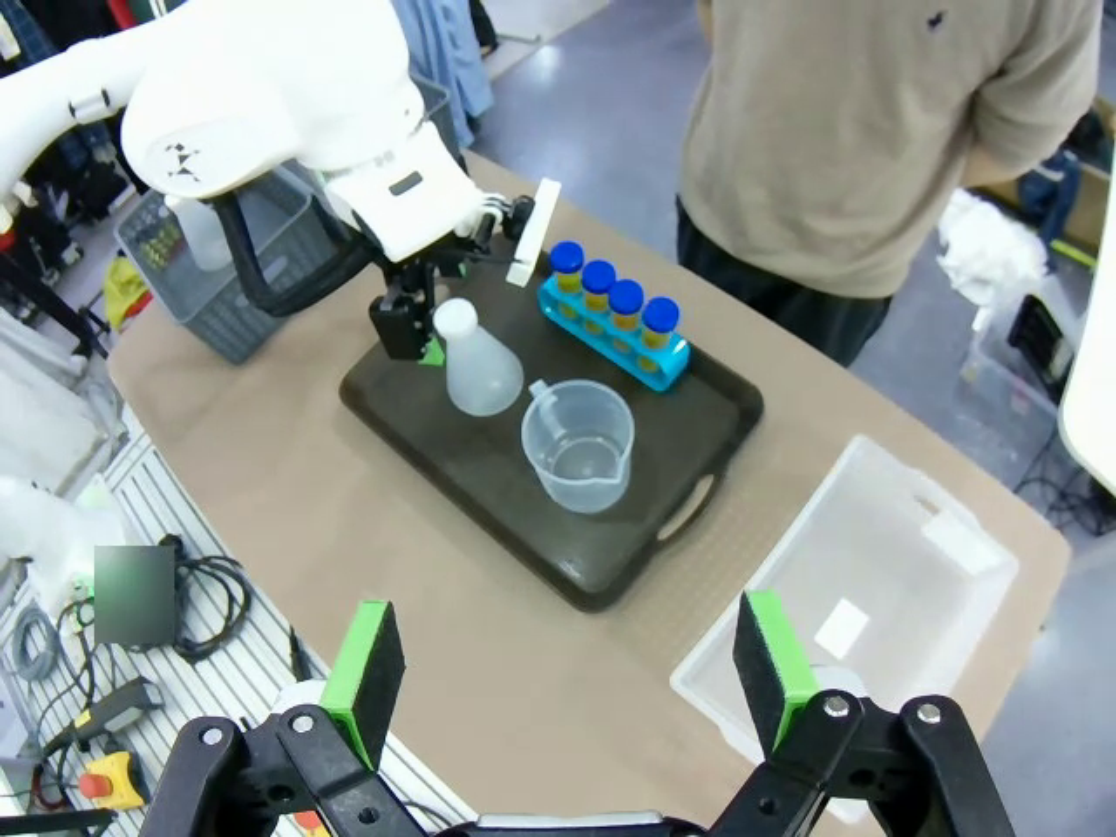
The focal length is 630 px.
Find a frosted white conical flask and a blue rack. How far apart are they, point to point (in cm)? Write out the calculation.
Frosted white conical flask: at (482, 367), depth ≈ 61.3 cm
Blue rack: at (564, 309), depth ≈ 67.3 cm
Offset in the image plane ≈ 10.6 cm
Depth offset = 67.3 - 61.3 = 6.0 cm
Total distance = √(offset in the image plane² + depth offset²) = √(10.6² + 6.0²) = 12.2 cm
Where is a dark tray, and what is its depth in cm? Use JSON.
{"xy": [691, 428], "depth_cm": 64.6}
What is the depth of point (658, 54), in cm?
228.5
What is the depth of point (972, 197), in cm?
176.7
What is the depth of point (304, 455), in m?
0.692
